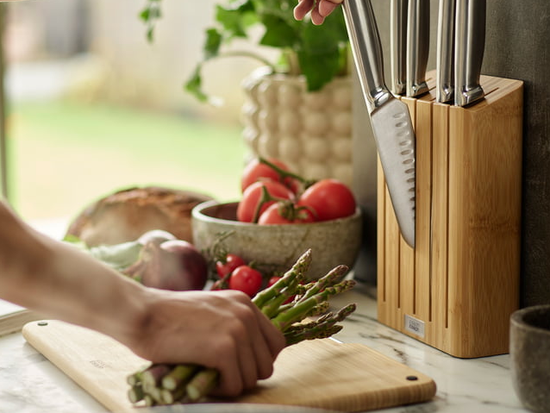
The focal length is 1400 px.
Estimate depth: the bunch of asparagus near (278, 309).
Depth: 122.3 cm.
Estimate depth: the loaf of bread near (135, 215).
Depth: 163.4 cm.
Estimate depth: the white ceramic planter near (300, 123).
Depth: 165.2 cm.
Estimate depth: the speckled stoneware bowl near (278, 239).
Depth: 143.5 cm.
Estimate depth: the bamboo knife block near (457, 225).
Depth: 120.3 cm.
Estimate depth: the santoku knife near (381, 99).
Depth: 126.6 cm.
